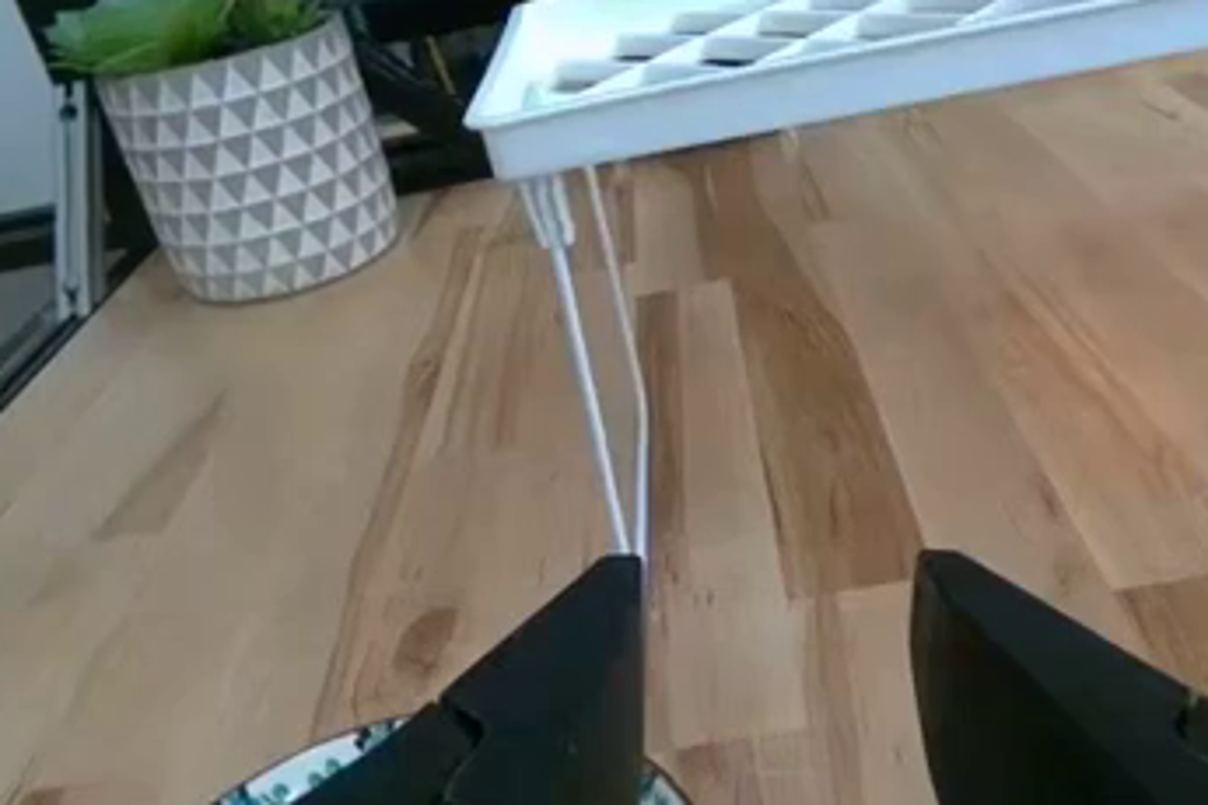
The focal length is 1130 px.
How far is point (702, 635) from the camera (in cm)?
32.6
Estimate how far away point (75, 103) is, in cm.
66.0
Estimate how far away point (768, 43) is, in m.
0.29
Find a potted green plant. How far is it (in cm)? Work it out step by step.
Position in the image: (215, 57)
Endpoints: (126, 163), (347, 49)
Size in the image = √((347 − 126)² + (163 − 49)²) = 249 px
Physical size ≈ 12.9 cm
Distance = focal length × physical size ÷ size in the image = 1130 × 12.9 ÷ 249 = 58.5 cm
